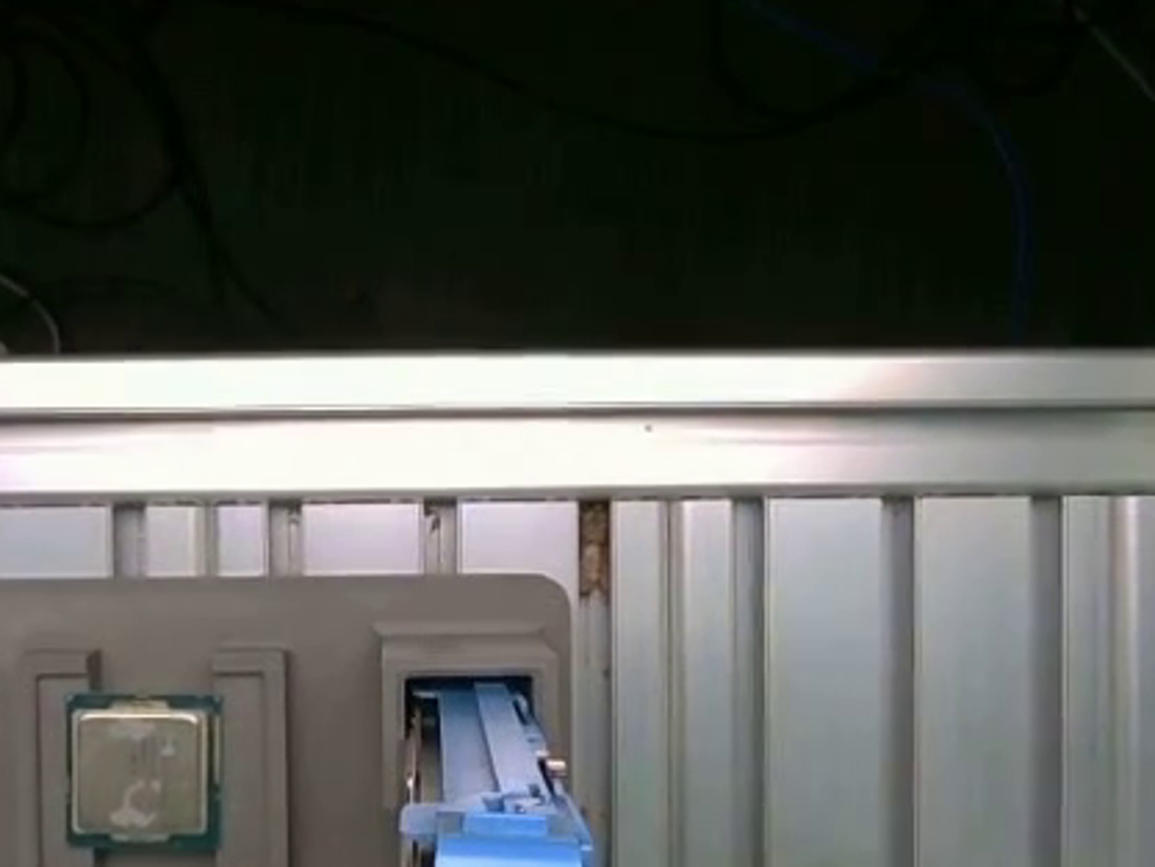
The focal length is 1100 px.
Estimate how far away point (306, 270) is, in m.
1.119
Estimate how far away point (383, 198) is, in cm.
111.9
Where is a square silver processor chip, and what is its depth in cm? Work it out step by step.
Pixel: (142, 752)
Opposite edges: (142, 699), (142, 843)
Span in pixels = 843 - 699 = 144 px
Physical span ≈ 3.5 cm
Depth = focal length × physical span / span in pixels = 1100 × 3.5 / 144 = 26.7 cm
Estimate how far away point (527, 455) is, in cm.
28.6
